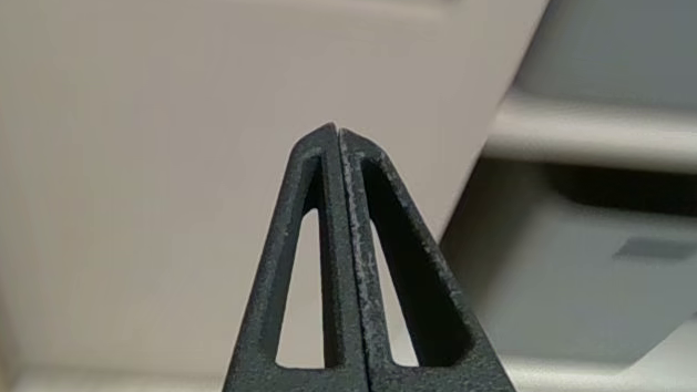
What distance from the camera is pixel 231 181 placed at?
594 millimetres

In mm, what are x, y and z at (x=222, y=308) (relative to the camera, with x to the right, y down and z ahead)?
(-135, 118, 750)

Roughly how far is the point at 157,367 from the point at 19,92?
449 mm

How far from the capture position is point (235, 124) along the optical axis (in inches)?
21.39

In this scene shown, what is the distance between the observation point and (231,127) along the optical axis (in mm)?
545

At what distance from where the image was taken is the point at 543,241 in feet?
2.38

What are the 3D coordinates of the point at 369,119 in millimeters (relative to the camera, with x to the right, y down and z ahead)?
(14, -58, 543)

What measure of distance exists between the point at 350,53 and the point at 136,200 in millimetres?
241

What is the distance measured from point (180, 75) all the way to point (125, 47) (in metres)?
0.04

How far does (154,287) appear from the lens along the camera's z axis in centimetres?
71.5

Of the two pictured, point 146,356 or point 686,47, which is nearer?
point 686,47

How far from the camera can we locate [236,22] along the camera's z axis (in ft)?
1.54

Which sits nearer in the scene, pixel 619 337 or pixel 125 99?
pixel 125 99

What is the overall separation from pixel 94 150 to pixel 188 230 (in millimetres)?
123

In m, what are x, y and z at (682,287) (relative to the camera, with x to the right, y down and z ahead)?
(0.343, 0.095, 0.785)

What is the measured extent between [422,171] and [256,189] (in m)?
0.14

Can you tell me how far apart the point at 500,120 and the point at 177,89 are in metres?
0.25

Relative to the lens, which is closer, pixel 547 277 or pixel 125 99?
pixel 125 99

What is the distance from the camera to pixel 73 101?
518 millimetres

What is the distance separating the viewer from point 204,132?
1.799ft

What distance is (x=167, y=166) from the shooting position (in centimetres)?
57.7
